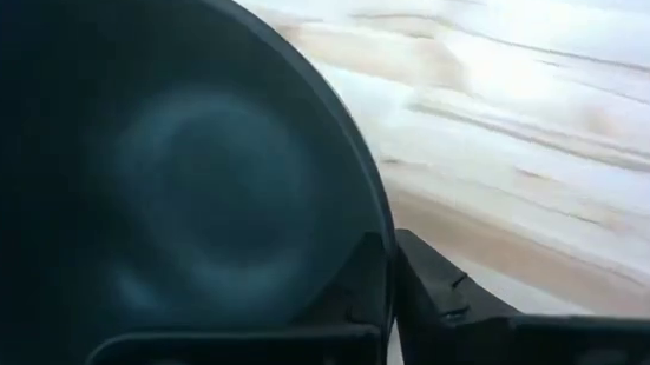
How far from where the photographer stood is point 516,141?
1.014 feet

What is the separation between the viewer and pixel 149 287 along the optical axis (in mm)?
169

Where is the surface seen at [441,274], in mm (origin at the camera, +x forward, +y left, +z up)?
(74, -23, -18)

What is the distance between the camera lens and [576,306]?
0.955ft

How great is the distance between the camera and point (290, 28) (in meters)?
0.420

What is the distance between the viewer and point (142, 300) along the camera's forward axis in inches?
6.65

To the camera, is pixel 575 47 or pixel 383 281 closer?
pixel 383 281

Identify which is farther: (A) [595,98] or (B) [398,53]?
(B) [398,53]

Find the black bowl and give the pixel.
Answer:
(142, 190)

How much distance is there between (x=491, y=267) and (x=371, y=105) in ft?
0.610

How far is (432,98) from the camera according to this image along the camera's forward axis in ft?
1.126

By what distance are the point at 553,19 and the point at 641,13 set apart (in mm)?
56

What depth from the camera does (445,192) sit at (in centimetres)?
34.1

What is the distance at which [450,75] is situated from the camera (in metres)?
0.335

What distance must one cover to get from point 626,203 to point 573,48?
12.5 cm

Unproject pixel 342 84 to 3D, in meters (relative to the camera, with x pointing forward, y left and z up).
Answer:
(0.390, -0.018, 0.100)

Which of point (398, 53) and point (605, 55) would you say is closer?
point (605, 55)

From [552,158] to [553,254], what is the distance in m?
0.078
